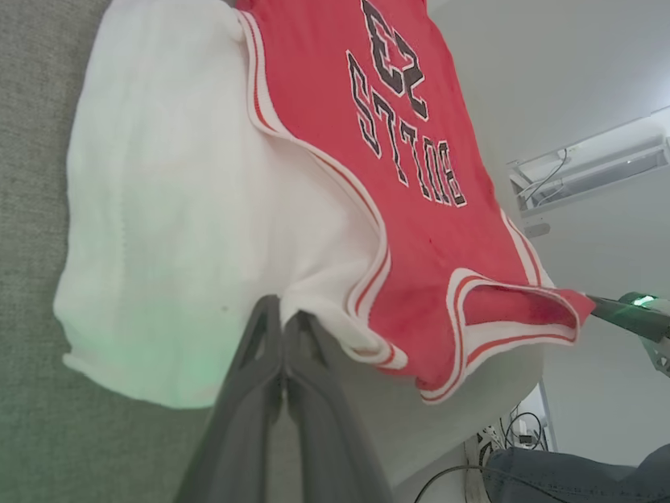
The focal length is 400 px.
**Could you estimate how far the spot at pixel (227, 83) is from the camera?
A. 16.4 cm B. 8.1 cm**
A

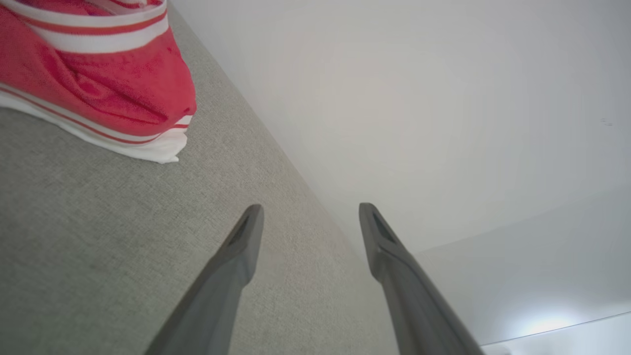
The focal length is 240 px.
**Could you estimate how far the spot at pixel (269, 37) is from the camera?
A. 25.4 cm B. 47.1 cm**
B

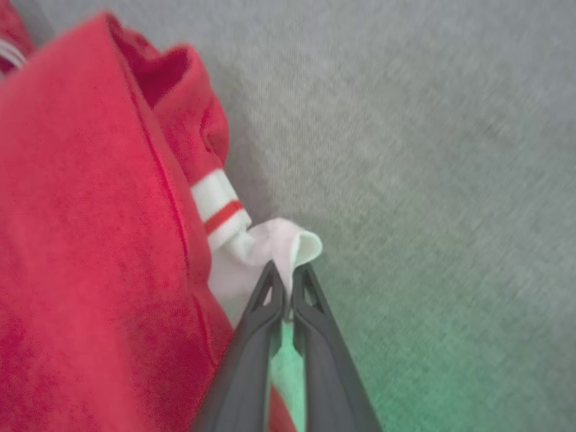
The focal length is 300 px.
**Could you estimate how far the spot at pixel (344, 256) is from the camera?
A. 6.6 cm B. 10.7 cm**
B

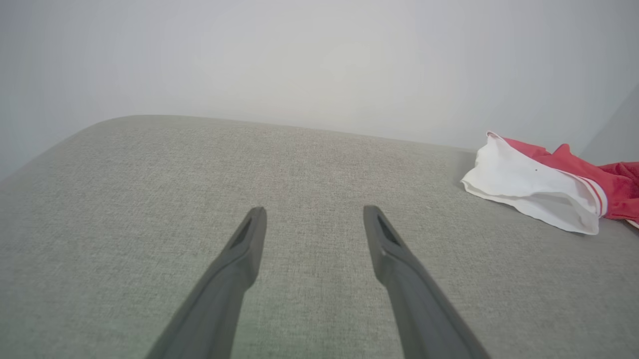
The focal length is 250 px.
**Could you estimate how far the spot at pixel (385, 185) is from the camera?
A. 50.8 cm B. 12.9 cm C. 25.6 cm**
C

